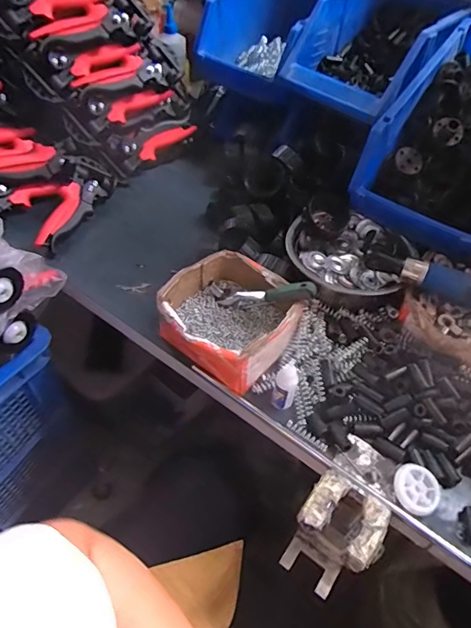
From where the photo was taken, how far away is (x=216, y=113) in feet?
3.24

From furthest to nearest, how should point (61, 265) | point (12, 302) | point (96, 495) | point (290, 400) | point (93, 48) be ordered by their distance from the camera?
1. point (96, 495)
2. point (93, 48)
3. point (61, 265)
4. point (12, 302)
5. point (290, 400)

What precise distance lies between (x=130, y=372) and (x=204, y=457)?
1.478 feet

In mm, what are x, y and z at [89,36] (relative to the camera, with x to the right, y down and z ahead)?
(-251, -478, 760)

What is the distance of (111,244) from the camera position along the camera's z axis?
72.6 cm

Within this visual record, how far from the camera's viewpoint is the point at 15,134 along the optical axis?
2.574 feet

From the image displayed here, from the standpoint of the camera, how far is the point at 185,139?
0.90 meters

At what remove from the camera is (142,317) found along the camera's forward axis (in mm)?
676

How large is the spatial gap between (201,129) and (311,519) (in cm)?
85.2

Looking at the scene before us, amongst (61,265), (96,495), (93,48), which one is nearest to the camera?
(61,265)

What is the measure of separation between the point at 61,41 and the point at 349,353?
69.9cm

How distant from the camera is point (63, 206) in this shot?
72.4 centimetres

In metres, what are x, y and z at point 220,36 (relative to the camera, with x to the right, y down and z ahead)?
(-0.031, -0.560, 0.890)

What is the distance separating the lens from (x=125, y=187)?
2.671 feet

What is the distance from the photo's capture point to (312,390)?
54.5cm

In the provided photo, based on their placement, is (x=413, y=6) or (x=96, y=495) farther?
(x=96, y=495)

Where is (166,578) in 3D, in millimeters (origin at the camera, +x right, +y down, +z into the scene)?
(-79, 302, 502)

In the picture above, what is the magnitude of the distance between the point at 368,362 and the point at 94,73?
66.9 centimetres

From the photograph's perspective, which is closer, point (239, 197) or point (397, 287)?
point (397, 287)

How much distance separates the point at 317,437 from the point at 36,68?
72.9 centimetres

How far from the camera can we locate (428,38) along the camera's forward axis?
0.67 metres

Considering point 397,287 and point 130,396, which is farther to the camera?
point 130,396

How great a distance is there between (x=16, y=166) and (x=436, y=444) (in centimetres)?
75.6
